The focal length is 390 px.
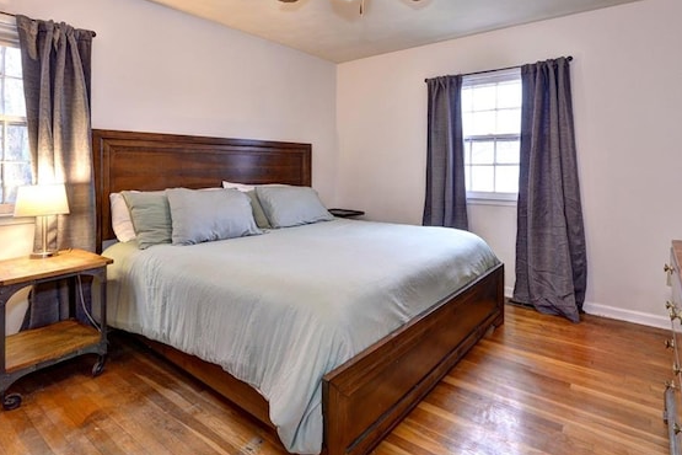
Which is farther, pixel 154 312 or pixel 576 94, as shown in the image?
pixel 576 94

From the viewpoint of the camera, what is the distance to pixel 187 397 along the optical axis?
215 cm

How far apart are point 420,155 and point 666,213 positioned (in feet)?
6.91

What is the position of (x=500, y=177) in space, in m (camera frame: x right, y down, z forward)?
(1.51, -0.47, 3.62)

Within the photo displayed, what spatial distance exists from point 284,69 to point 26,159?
234cm

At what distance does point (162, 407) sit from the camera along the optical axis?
6.77 feet

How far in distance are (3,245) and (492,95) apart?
387cm

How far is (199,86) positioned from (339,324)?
8.74 feet

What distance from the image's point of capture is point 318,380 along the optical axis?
1451mm

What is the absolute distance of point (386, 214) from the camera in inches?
172

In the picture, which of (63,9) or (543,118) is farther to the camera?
(543,118)

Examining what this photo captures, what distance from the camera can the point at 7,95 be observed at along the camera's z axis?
2.48 meters

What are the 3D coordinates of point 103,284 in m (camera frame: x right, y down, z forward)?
(-1.38, 0.33, 2.38)

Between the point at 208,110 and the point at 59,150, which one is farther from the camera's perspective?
the point at 208,110

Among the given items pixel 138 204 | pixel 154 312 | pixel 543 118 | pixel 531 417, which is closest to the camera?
pixel 531 417

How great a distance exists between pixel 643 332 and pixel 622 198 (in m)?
1.01

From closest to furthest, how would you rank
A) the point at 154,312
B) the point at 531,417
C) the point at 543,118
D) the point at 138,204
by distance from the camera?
the point at 531,417 < the point at 154,312 < the point at 138,204 < the point at 543,118

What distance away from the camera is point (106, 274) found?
2421mm

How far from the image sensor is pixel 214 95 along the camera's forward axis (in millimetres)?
3440

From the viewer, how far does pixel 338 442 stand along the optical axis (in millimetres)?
1482

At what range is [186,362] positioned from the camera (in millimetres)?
2214

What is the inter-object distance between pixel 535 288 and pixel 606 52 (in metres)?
1.97

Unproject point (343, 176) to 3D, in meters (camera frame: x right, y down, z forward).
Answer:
(0.04, -0.62, 4.72)
